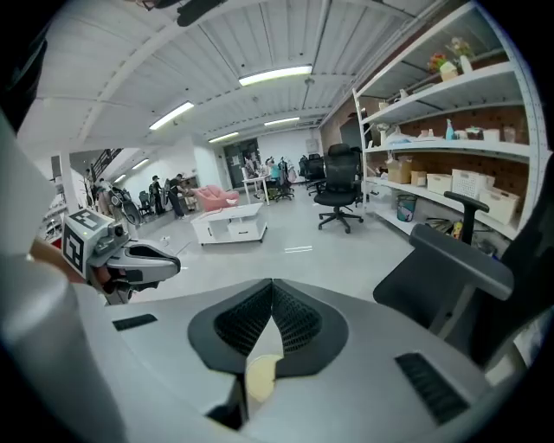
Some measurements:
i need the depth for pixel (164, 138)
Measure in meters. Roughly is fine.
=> 3.20
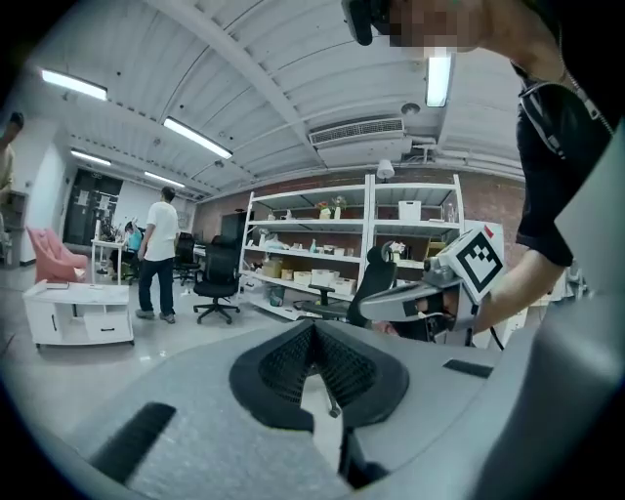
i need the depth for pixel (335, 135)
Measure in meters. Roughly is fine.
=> 1.74
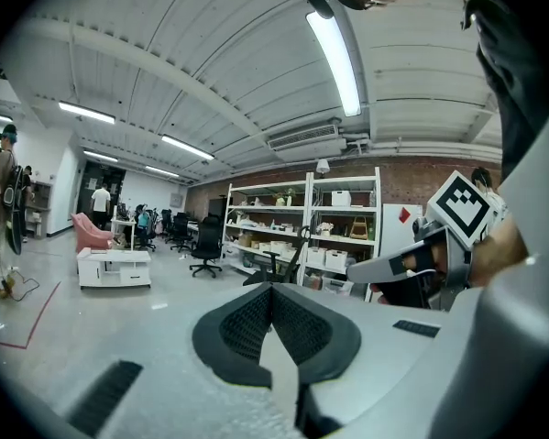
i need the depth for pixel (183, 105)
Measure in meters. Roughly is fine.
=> 1.67
